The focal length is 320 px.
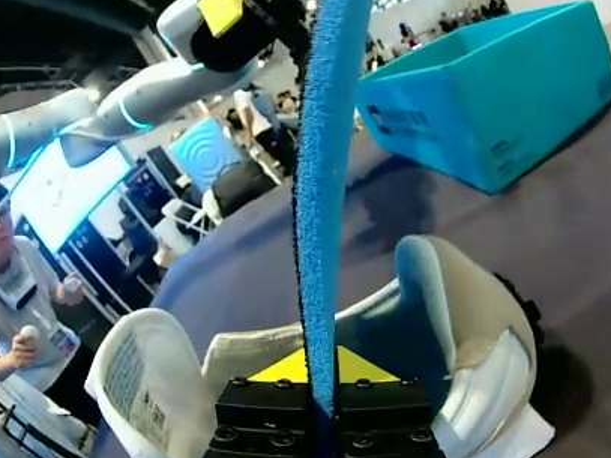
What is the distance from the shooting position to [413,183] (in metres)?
0.400

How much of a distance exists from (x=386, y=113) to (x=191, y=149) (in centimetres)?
298.4

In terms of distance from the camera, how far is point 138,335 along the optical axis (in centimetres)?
10.2

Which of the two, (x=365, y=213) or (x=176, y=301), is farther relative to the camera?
(x=176, y=301)

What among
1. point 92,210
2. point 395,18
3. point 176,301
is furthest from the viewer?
point 395,18

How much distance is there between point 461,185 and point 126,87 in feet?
1.823

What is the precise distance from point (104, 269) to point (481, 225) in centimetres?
310.2

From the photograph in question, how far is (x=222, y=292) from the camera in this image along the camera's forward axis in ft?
1.609

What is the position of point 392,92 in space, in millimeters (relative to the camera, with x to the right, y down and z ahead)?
(107, -173, 361)

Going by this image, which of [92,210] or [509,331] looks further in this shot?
[92,210]

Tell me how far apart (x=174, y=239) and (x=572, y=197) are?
4.208 metres

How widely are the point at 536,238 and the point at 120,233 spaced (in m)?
3.822

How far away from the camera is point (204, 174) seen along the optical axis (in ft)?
10.342

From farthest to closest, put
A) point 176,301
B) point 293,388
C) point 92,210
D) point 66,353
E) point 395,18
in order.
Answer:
point 395,18
point 92,210
point 66,353
point 176,301
point 293,388

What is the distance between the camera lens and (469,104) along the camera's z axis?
237 mm

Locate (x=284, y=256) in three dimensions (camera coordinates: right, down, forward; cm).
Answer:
(-3.1, 3.9, 45.8)

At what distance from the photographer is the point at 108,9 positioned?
419.9 centimetres

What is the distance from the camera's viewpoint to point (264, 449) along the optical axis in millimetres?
63

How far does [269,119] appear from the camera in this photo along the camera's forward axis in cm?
345.8

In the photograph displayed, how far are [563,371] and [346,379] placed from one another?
0.136m

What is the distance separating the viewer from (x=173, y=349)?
11.3cm

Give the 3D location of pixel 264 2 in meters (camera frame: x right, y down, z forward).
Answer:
(-0.038, -0.195, 0.221)

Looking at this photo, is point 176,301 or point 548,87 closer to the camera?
point 548,87
